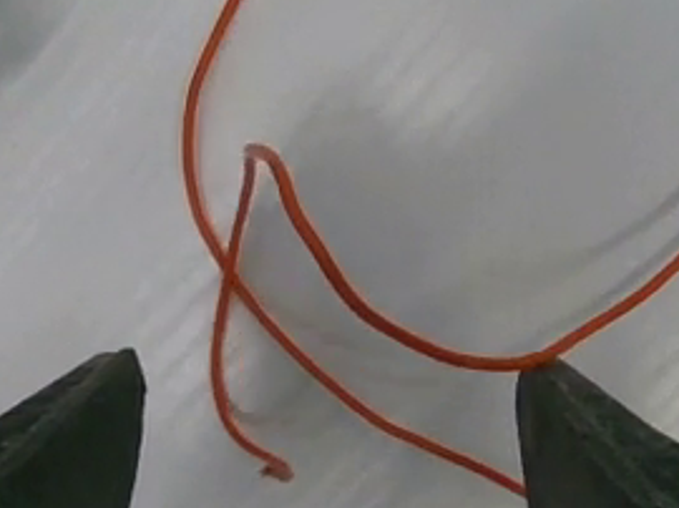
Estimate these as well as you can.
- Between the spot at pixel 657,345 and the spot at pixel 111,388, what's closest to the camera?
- the spot at pixel 111,388
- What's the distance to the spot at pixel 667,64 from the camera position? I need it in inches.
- 6.3 in
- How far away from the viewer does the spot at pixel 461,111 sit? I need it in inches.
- 6.5 in
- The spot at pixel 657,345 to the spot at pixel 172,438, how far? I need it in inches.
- 3.6 in
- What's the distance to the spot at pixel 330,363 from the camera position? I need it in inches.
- 7.1 in
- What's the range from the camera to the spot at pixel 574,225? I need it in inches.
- 6.6 in
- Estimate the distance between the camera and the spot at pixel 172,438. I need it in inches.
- 7.4 in
